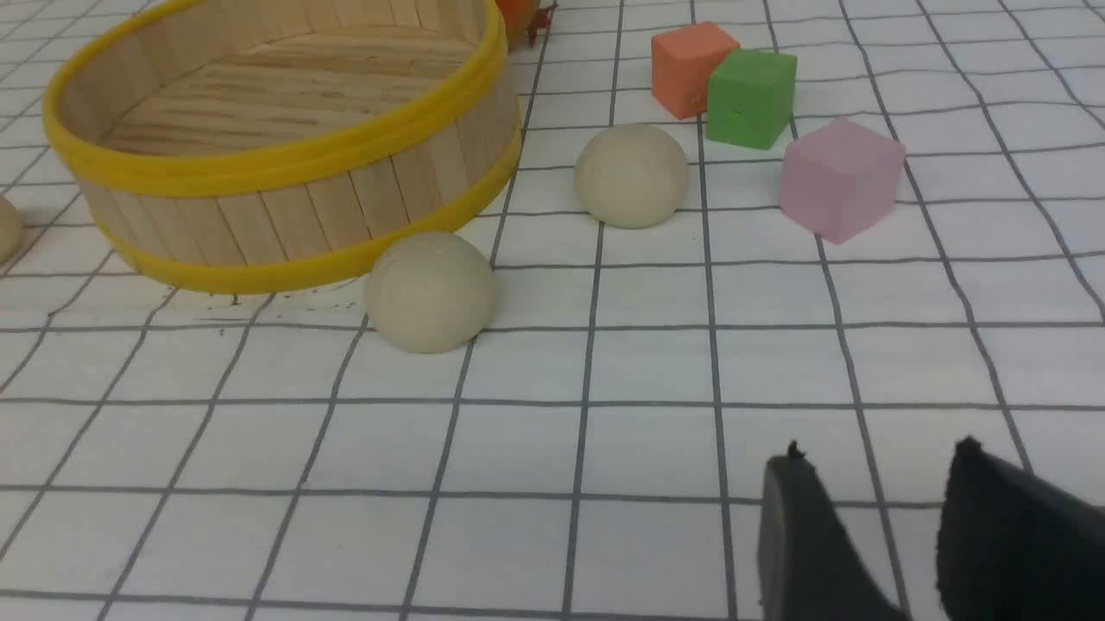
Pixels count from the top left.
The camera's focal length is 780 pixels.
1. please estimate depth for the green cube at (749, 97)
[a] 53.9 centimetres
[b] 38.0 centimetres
b
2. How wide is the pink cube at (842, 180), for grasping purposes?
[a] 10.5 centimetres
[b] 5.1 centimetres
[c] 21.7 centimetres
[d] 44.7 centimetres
b
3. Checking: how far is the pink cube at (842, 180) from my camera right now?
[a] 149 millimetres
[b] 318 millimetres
b
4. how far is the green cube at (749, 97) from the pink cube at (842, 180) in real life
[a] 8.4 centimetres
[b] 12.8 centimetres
a
